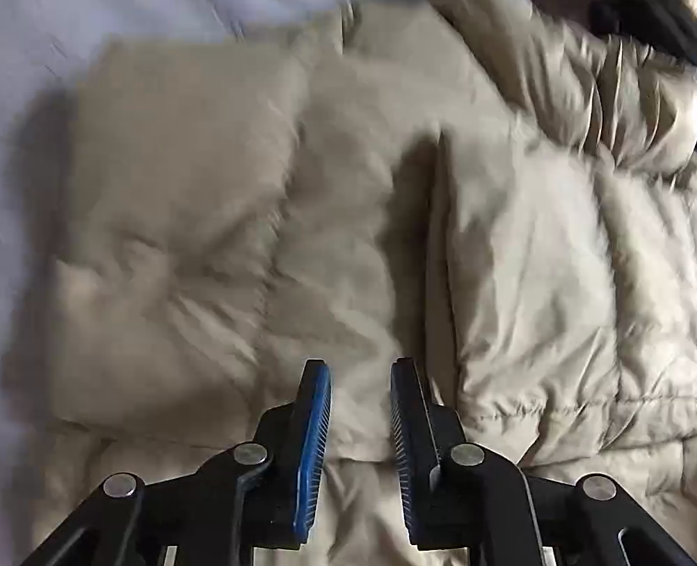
Is the surface at [199, 302] farther from the camera than the surface at [484, 131], or is it the other way around?
=> The surface at [484, 131].
Need the camera-distance difference: the surface at [154, 142] minus the surface at [549, 540]. (Unit: millimetres)
=> 76 millimetres.
How far into the scene is the surface at [481, 256], counting from the camera in millimetres?
=> 139 millimetres.
distance from camera to the surface at [385, 197] in millimetres?
=> 160 millimetres.
distance from camera to the surface at [19, 112] in millimetres?
=> 163 millimetres.
